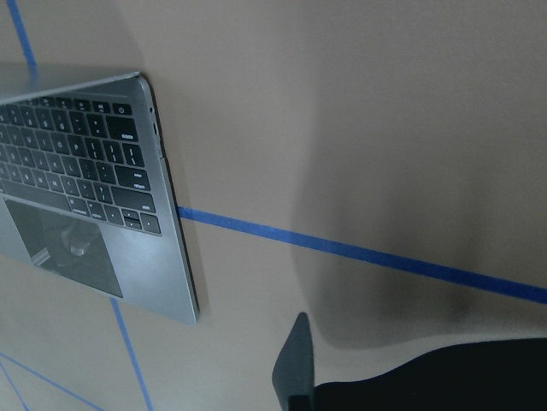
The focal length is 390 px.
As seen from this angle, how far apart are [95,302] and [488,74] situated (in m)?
0.426

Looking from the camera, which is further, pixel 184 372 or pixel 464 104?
pixel 184 372

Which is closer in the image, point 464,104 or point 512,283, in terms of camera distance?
point 464,104

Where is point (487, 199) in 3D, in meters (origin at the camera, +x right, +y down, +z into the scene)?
(0.102, -0.002, 0.188)

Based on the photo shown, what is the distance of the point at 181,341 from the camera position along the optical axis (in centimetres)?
39.2

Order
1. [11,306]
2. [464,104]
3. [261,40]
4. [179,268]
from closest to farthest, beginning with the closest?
[464,104] < [261,40] < [179,268] < [11,306]

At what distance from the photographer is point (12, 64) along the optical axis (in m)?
0.284

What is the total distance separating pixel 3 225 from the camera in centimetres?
42.3

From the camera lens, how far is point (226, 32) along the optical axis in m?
0.203

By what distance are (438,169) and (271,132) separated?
0.090m

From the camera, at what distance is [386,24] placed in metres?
0.168

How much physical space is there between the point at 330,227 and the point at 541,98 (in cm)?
12.2

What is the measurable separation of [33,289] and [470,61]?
532mm

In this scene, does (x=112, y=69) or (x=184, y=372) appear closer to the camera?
(x=112, y=69)

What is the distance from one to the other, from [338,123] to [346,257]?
0.086 metres

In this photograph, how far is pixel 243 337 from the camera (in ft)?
1.119

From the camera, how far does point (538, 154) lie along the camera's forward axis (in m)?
0.169

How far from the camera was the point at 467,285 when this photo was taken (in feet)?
0.710

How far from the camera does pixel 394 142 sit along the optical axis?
19.3cm

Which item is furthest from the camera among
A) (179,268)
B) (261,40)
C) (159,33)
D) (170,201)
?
(179,268)

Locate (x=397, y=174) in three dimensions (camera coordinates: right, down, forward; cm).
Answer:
(6.3, -1.5, 20.1)

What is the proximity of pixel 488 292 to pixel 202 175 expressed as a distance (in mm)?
184

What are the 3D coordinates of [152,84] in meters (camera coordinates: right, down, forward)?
(-0.074, -0.073, 0.241)
